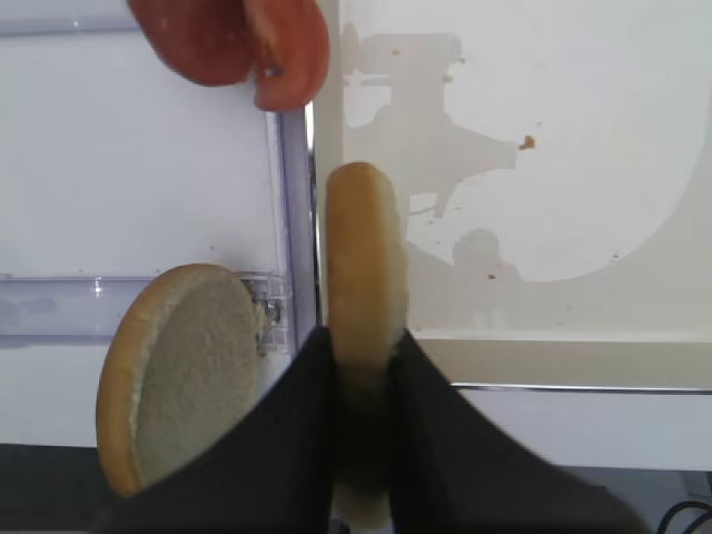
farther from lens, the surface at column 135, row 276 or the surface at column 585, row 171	surface at column 135, row 276
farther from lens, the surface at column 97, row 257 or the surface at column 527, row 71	surface at column 97, row 257
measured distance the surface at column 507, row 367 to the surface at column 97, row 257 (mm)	195
